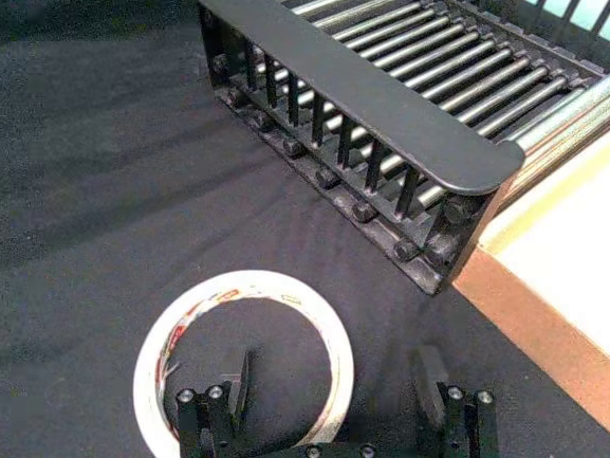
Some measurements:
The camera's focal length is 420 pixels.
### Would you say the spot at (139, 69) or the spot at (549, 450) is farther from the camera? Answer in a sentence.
Of the spot at (139, 69) and the spot at (549, 450), the one with the larger depth is the spot at (139, 69).

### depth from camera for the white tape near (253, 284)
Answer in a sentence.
The white tape near (253, 284) lies at roughly 202 mm from the camera.

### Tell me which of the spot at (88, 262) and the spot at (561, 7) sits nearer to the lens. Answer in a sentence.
In the comparison between the spot at (88, 262) and the spot at (561, 7), the closer to the camera is the spot at (88, 262).

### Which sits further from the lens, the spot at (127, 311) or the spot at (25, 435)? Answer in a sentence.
Given the spot at (25, 435) and the spot at (127, 311), the farther one from the lens is the spot at (127, 311).

